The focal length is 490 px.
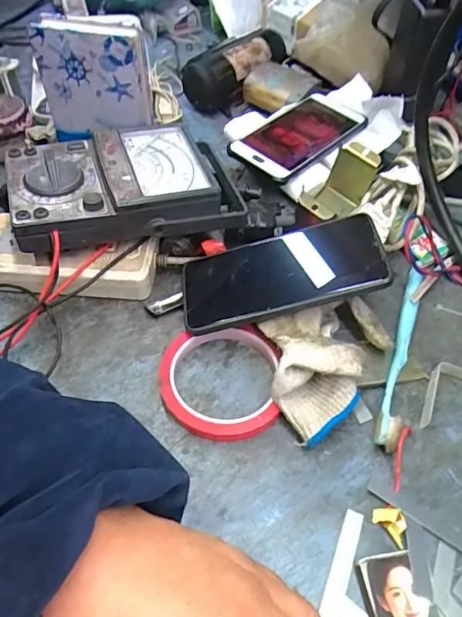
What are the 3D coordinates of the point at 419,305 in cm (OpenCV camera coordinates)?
(16.0, -0.3, 41.7)

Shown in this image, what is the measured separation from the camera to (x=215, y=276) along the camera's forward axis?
1.430 ft

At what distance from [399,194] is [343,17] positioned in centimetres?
26.4

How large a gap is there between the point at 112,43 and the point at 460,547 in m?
0.45

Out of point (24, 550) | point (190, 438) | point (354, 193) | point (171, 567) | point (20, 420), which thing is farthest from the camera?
point (354, 193)

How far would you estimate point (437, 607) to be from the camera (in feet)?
0.93

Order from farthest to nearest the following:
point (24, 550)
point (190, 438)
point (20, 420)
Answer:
point (190, 438) > point (20, 420) > point (24, 550)

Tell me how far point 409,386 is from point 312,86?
0.38 meters

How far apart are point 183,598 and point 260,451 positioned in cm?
15.5

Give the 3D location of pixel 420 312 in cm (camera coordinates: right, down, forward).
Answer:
(16.4, 0.4, 42.4)

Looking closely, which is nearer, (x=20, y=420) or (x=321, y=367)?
(x=20, y=420)

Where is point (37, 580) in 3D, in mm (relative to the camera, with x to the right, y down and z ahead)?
(-74, 104, 188)

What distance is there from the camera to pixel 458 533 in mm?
317

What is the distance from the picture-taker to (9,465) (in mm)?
223

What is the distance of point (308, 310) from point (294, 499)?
0.452ft

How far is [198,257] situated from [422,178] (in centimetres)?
21.9

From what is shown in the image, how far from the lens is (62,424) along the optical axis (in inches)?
9.43

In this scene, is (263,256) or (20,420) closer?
(20,420)

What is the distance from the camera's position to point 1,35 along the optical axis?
678mm

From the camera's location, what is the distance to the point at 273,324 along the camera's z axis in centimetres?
38.4

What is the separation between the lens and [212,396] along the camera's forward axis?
1.233 feet

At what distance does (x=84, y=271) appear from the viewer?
1.345 ft

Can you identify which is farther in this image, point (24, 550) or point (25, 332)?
point (25, 332)
